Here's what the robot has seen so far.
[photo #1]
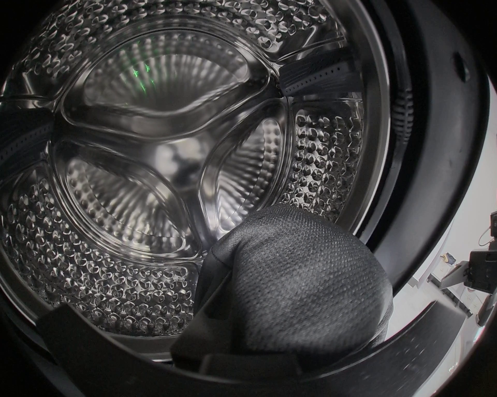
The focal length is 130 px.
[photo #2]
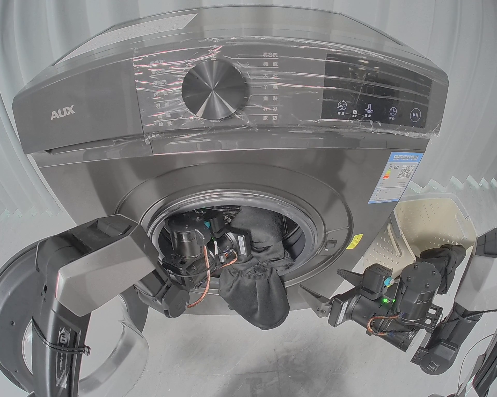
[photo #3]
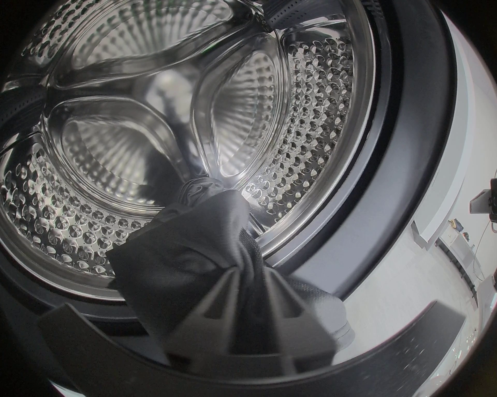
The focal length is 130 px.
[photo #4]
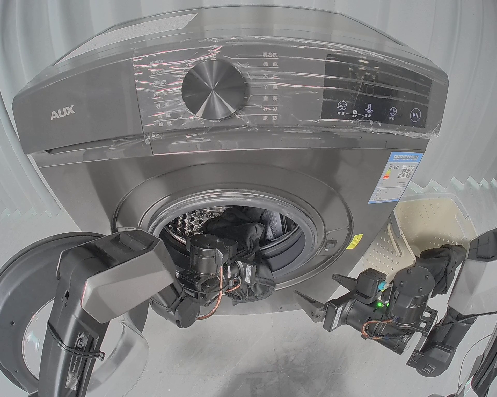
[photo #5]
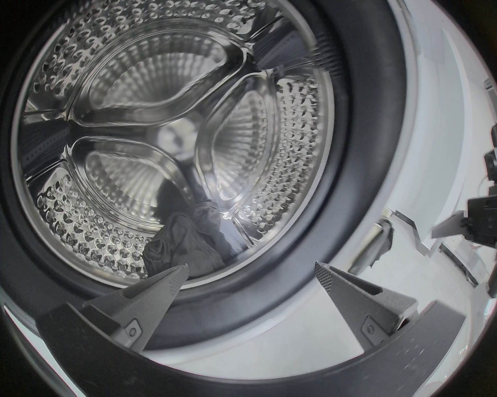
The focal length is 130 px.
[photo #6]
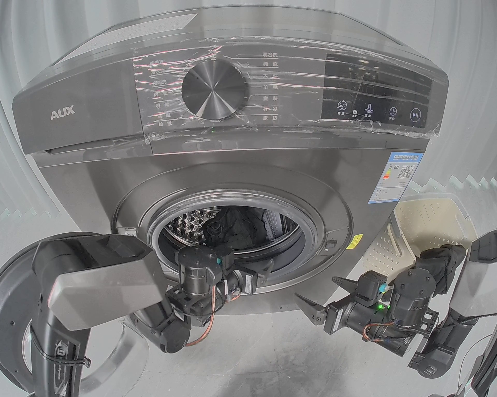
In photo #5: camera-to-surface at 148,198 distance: 10.8 inches.
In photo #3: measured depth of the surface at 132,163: 7.9 inches.
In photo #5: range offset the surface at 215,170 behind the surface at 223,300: 7.3 inches.
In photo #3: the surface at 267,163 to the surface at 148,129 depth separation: 5.8 inches.
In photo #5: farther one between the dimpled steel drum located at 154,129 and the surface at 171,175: The surface at 171,175.
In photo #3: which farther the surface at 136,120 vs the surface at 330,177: The surface at 136,120.
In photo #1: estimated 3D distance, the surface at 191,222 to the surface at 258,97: 11.1 inches.
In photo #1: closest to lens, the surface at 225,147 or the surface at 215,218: The surface at 225,147.
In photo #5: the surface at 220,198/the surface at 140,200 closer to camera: The surface at 140,200.
